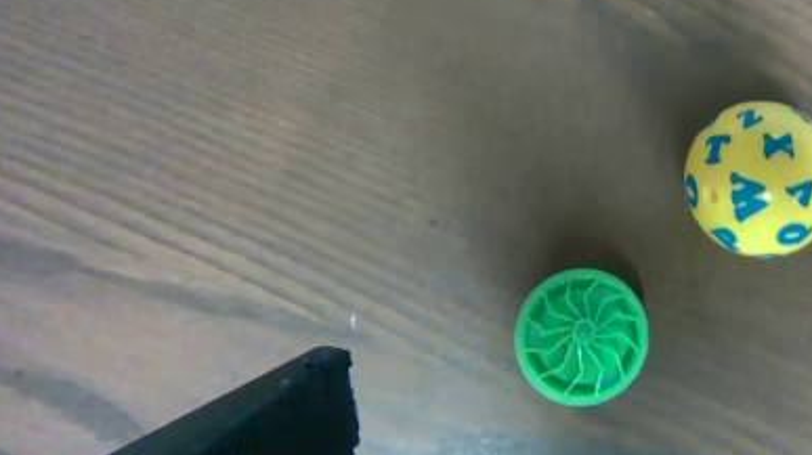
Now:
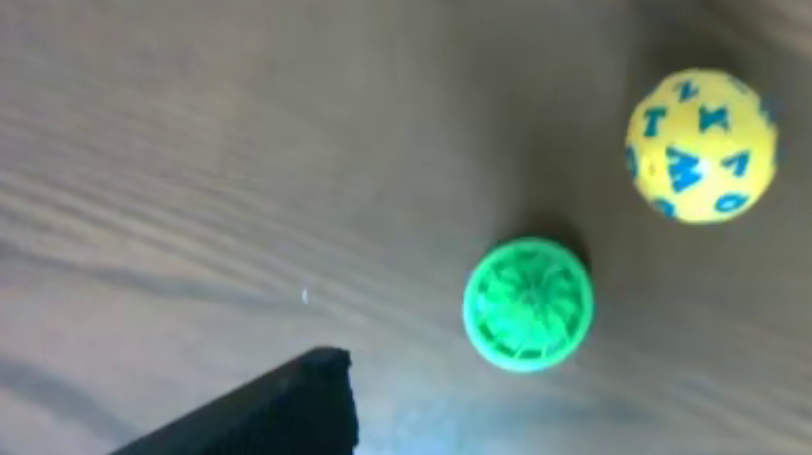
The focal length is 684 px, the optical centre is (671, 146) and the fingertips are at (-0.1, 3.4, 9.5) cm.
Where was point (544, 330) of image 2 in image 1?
[598, 362]
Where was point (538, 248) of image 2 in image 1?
[593, 277]
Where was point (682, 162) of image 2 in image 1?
[747, 189]
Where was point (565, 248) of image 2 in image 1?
[619, 279]
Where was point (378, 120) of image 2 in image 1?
[434, 147]
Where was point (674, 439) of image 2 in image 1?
out of view
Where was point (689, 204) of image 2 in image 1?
[751, 234]
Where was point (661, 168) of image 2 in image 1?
[724, 195]
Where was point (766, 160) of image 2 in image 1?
out of view
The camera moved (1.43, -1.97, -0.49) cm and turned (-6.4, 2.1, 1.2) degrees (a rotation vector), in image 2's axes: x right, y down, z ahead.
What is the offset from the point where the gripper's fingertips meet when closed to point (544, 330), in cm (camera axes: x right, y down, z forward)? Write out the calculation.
In image 1: (598, 362)
Lens distortion: small
Corrected for the turn = (598, 362) rotated by (6.4, -2.1, -1.2) degrees = (579, 283)
Parallax in y = 283 - 330 = -47 px
Pixels from centre = 283 - 146 = 137 px
Depth = (focal length * move down - pixels from centre * move ahead) / parallax = (684 * (-1.97) - 137 * (-0.49)) / (-47) = (-1347.48 - (-67.13)) / (-47) = -1280.35 / (-47) = 27.2 cm
Right of the camera = (x - centre x) * depth / focal length = (544 - 671) * 27.2 / 684 = -5.1 cm
Down from the camera = (y - centre y) * depth / focal length = (330 - 146) * 27.2 / 684 = 7.3 cm
From the fingertips = (right, down, depth) - fingertips = (-5.1, 7.3, 27.2) - (-0.1, 3.4, 9.5) = (-5.0, 3.9, 17.7) cm
Between the fingers? no
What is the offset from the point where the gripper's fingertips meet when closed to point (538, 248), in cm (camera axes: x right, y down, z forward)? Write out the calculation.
In image 1: (593, 277)
Lens distortion: small
Corrected for the turn = (593, 277) rotated by (6.4, -2.1, -1.2) degrees = (571, 201)
Parallax in y = 201 - 248 = -47 px
Pixels from centre = 201 - 146 = 55 px
Depth = (focal length * move down - pixels from centre * move ahead) / parallax = (684 * (-1.97) - 55 * (-0.49)) / (-47) = (-1347.48 - (-26.95)) / (-47) = -1320.53 / (-47) = 28.1 cm
Right of the camera = (x - centre x) * depth / focal length = (538 - 671) * 28.1 / 684 = -5.5 cm
Down from the camera = (y - centre y) * depth / focal length = (248 - 146) * 28.1 / 684 = 4.2 cm
From the fingertips = (right, down, depth) - fingertips = (-5.5, 4.2, 28.1) - (-0.1, 3.4, 9.5) = (-5.4, 0.8, 18.6) cm
Between the fingers? no
